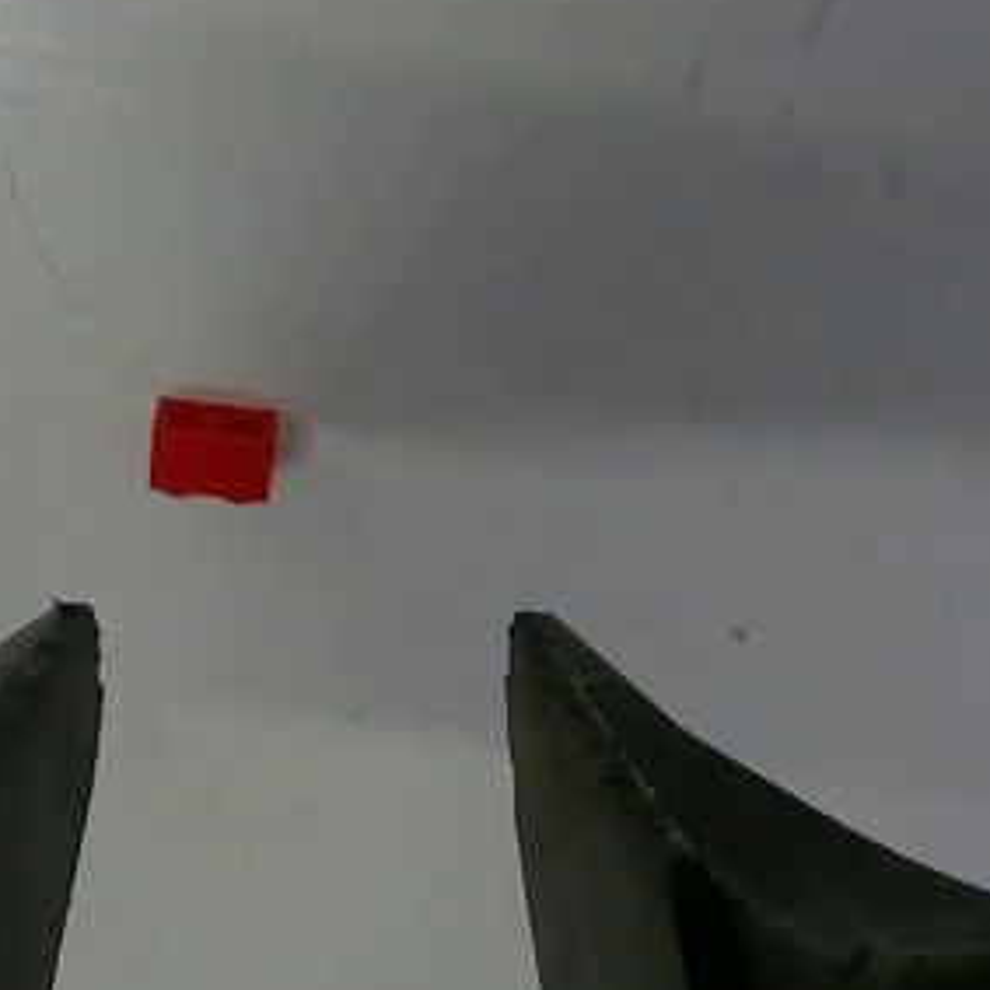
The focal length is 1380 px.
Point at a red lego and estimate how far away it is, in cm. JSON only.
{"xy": [215, 449], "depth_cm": 17.5}
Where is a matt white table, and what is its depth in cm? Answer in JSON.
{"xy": [879, 57], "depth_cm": 15.2}
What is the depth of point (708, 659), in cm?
20.3
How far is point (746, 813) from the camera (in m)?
0.09
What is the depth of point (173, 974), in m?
0.25
